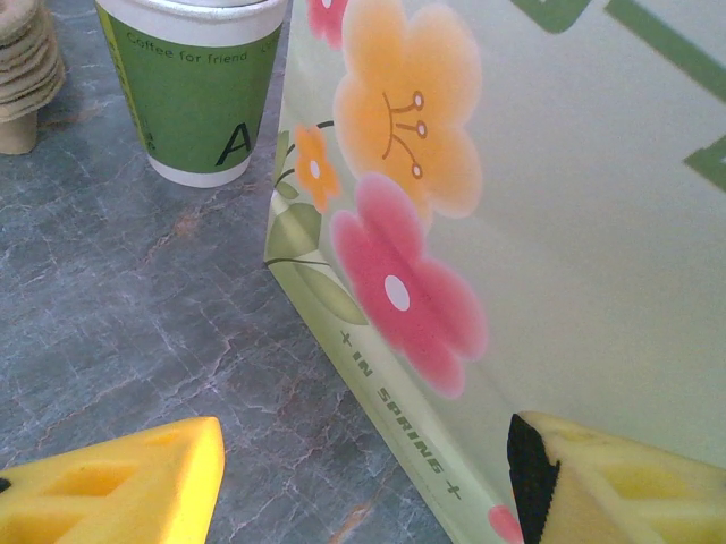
* **range to the lidless green-and-white cup at x=199, y=95:** 198 millimeters.
* **3D distance between the lidless green-and-white cup at x=199, y=95 and the surface at x=661, y=477:** 208 millimeters.
* **the surface at x=154, y=270 z-depth:** 222 millimeters.
* **depth to the surface at x=661, y=477:** 67 millimeters.
* **depth at the surface at x=102, y=379:** 189 millimeters.
